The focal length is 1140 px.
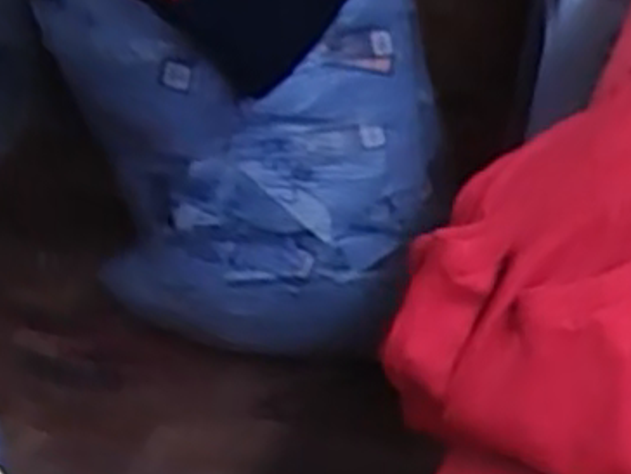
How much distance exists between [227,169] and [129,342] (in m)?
0.361

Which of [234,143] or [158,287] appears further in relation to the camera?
[158,287]

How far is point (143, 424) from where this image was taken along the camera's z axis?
1651 mm

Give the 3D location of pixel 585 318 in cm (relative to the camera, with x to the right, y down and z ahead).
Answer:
(12.4, 3.8, 52.3)

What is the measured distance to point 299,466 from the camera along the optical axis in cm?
167.0

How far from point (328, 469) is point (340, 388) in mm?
133

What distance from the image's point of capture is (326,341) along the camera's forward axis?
1731 millimetres

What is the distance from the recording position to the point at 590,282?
0.526 meters

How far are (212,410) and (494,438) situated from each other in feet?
3.897

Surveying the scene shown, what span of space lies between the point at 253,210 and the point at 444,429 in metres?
1.102

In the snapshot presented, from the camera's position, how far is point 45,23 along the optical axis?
167.9 cm

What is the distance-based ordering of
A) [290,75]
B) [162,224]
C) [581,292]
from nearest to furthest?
[581,292], [290,75], [162,224]

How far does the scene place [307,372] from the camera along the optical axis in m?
1.757

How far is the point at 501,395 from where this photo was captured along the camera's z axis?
1.756ft

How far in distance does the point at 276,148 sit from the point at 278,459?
1.496 feet

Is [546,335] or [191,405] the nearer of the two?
[546,335]

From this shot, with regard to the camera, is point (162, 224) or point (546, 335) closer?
point (546, 335)

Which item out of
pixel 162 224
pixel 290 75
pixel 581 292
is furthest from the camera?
pixel 162 224

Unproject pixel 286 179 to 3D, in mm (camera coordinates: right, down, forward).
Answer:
(-40, -80, 1605)

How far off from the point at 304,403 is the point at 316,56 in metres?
0.530

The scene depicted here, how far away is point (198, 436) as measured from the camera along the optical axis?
165.6 cm

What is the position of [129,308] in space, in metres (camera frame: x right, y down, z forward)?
(-0.299, 0.114, 1.813)

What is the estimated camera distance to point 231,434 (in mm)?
1674
